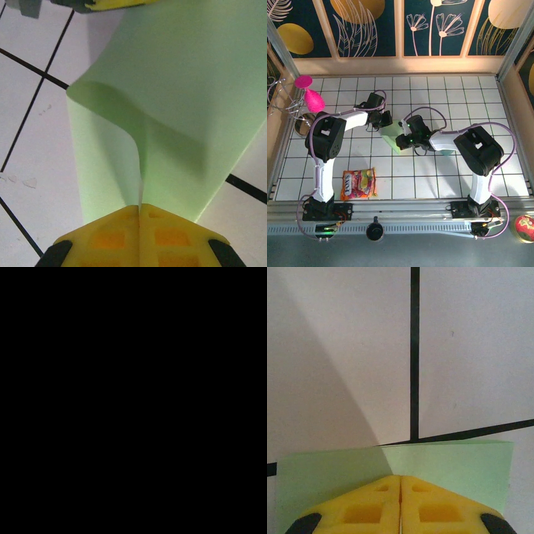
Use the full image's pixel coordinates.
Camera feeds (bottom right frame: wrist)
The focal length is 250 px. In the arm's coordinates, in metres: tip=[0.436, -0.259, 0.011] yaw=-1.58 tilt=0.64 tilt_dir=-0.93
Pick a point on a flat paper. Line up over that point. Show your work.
Flat paper: pixel (459, 465)
Going straight down, the gripper lands at: (398, 486)
Offset right in the picture ~ 0.031 m
Offset up in the picture ~ 0.003 m
Picture right, in the arm's axes = (cos(yaw), sin(yaw)) = (cos(-1.58), sin(-1.58)) = (-0.009, -1.000)
Picture up, in the arm's axes = (-sin(yaw), cos(yaw)) = (1.000, -0.009)
Move = offset right * picture right + offset up * picture up = 0.031 * (-0.009, -1.000) + 0.003 * (1.000, -0.009) = (0.003, -0.031) m
New position = tip + move = (0.436, -0.259) + (0.003, -0.031) = (0.439, -0.290) m
Length of the move = sqrt(0.003**2 + (-0.031)**2) = 0.031 m
Lined up already (within 0.02 m)? 0.031 >= 0.02, so no
